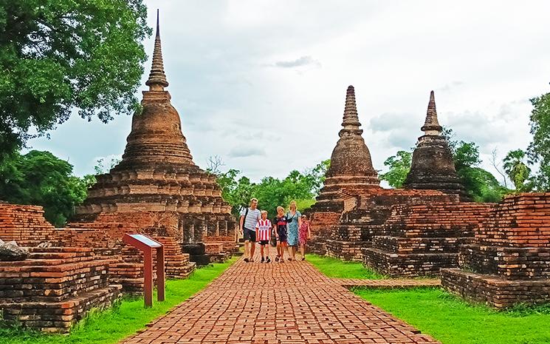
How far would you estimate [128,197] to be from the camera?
25.7 m

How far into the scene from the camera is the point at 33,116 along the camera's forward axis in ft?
56.0

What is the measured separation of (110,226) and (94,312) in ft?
20.0

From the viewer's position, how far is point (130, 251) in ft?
35.0

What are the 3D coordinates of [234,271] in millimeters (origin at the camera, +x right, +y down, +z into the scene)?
(-913, 2223, 14305)

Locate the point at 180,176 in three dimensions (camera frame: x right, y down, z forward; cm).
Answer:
(-402, 19, 2708)

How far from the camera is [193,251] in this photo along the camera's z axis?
16125 mm

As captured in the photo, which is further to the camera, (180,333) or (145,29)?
(145,29)

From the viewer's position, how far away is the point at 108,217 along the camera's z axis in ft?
61.5

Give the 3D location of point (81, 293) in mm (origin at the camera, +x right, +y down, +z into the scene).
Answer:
(-2030, 1271, 6680)

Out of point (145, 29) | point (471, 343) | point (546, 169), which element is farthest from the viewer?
point (546, 169)

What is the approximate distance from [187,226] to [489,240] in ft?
62.2

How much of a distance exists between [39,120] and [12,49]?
2048 mm

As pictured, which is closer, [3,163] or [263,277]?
[263,277]

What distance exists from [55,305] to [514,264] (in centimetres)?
494

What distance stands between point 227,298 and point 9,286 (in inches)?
137

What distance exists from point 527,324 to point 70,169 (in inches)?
1039

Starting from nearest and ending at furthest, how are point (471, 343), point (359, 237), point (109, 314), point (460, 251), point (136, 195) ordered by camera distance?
point (471, 343)
point (109, 314)
point (460, 251)
point (359, 237)
point (136, 195)

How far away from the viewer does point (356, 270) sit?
44.9 feet

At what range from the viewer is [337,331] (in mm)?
5938

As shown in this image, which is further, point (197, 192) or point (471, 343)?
point (197, 192)

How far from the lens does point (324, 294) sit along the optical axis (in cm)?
910

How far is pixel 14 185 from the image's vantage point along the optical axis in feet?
87.9
